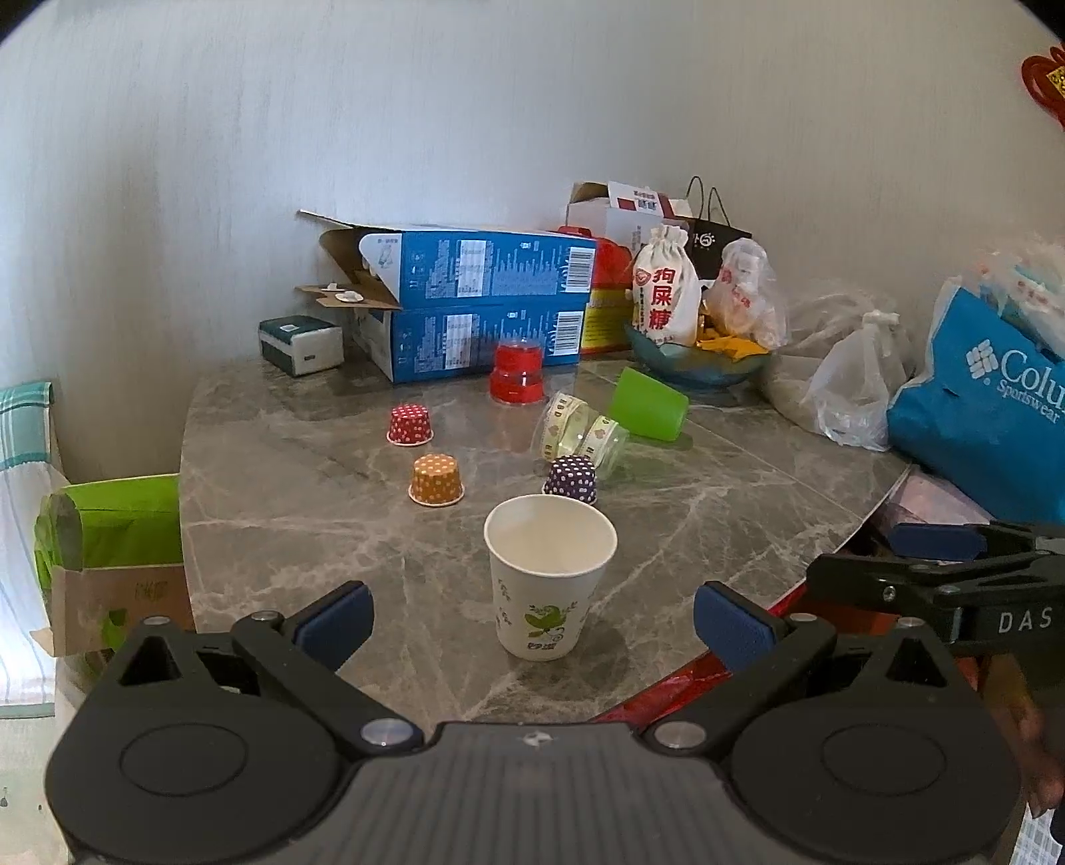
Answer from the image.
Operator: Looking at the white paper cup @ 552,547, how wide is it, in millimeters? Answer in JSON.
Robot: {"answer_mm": 59}
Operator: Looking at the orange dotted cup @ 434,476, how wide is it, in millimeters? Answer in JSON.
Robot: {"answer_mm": 42}
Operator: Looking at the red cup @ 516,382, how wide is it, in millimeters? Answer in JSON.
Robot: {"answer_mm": 60}
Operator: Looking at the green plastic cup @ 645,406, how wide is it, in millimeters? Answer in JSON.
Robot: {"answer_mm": 85}
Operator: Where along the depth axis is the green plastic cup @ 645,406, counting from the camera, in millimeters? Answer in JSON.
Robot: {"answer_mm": 537}
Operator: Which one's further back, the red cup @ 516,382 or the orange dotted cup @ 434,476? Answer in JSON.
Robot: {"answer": "red cup"}
